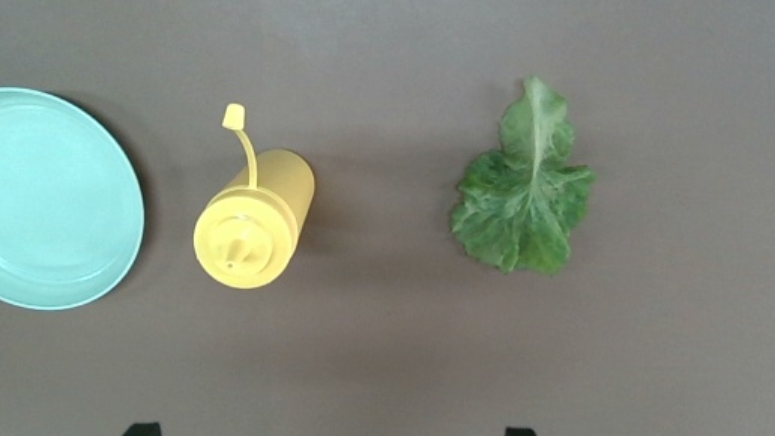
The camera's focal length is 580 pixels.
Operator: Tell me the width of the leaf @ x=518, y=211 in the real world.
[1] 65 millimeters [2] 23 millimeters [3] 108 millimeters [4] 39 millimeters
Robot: [3]
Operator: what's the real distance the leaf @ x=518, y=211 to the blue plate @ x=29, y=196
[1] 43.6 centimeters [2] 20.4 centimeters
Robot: [1]
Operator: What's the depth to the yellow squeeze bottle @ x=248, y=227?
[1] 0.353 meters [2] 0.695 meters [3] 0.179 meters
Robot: [1]
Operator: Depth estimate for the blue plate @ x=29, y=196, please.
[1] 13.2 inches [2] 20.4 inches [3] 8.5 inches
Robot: [2]
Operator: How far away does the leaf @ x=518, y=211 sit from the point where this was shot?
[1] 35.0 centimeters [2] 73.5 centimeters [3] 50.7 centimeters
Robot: [3]
